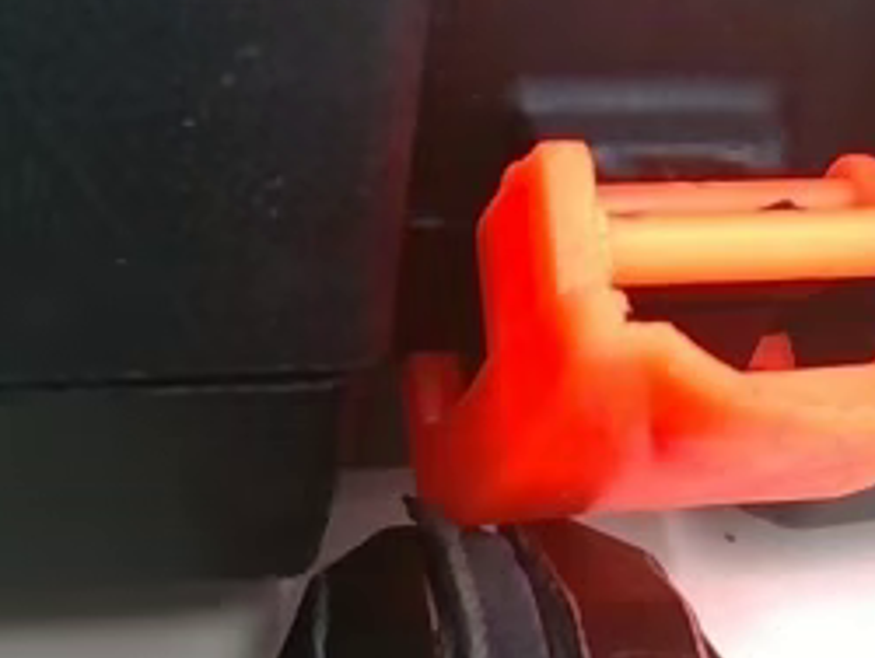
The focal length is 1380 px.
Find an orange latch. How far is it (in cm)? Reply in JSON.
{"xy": [593, 407], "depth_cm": 6.5}
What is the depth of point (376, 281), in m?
0.071
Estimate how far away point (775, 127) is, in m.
0.075
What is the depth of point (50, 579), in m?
0.090
